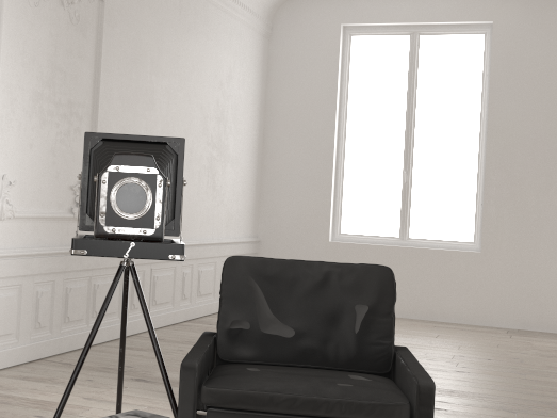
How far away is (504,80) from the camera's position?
10928 mm

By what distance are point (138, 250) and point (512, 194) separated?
293 inches

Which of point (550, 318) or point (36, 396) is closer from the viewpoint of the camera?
point (36, 396)

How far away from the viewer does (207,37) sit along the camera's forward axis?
963 cm

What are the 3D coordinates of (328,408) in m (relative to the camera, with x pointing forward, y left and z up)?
(3.61, -0.18, -0.75)

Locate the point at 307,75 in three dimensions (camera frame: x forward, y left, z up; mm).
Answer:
(11560, -345, 1634)

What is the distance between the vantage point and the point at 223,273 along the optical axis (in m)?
4.46

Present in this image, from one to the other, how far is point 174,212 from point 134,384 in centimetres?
184

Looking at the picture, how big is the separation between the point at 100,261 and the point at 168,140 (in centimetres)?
310

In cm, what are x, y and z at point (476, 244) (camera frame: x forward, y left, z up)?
(1112, -225, -40)

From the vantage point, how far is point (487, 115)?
11.1 m

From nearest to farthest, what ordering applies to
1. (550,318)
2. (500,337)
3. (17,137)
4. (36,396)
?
(36,396) → (17,137) → (500,337) → (550,318)

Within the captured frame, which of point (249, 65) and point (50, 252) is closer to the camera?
point (50, 252)

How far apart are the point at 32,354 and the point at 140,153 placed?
2670 mm

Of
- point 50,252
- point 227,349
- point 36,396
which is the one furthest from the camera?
point 50,252

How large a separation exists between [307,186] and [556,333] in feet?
10.6

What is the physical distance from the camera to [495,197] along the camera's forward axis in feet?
35.9

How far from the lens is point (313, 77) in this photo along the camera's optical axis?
1154 cm

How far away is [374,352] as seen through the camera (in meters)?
4.32

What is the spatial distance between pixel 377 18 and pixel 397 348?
7503 millimetres

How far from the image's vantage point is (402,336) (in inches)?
374

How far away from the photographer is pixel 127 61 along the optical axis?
785 centimetres

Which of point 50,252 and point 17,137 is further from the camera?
point 50,252
